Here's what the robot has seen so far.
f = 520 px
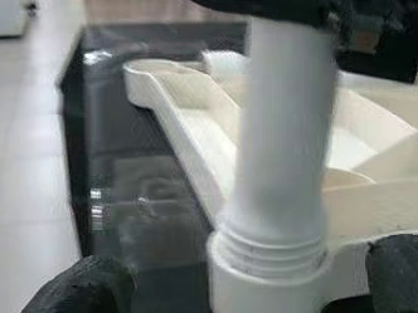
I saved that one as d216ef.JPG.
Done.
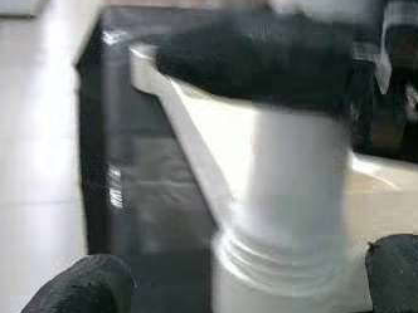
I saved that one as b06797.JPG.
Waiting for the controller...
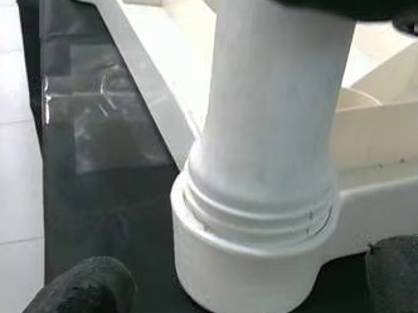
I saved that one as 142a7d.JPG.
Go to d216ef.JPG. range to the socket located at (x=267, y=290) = 20.4 cm
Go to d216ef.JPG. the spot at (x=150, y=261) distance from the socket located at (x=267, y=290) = 9.2 cm
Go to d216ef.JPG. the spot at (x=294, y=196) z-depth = 19.5 cm
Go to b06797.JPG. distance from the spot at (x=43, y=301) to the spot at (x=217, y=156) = 23.6 cm
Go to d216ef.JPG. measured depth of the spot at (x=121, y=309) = 8.8 cm
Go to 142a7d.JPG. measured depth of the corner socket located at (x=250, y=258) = 16.8 cm
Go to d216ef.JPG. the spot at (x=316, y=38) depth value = 16.4 cm
